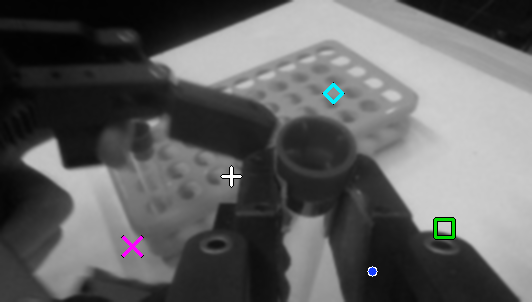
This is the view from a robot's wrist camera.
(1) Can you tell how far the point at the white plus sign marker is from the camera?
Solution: approx. 10.9 inches
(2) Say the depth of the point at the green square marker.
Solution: approx. 11.3 inches
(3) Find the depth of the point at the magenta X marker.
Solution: approx. 11.9 inches
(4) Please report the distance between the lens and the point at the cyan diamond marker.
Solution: approx. 13.2 inches
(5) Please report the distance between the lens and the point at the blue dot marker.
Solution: approx. 2.9 inches
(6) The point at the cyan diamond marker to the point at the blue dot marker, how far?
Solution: approx. 10.7 inches
